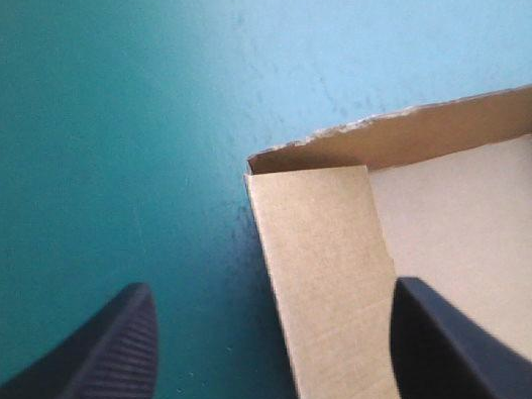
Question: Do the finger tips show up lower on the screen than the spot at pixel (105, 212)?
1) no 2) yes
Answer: 2

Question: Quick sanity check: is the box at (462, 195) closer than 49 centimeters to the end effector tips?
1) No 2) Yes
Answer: 2

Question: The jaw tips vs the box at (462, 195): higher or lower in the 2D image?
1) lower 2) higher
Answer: 1

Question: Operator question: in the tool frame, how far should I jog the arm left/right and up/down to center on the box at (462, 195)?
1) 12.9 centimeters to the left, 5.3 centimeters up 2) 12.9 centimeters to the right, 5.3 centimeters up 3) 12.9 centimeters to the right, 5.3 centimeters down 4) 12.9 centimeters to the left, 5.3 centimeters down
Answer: 3

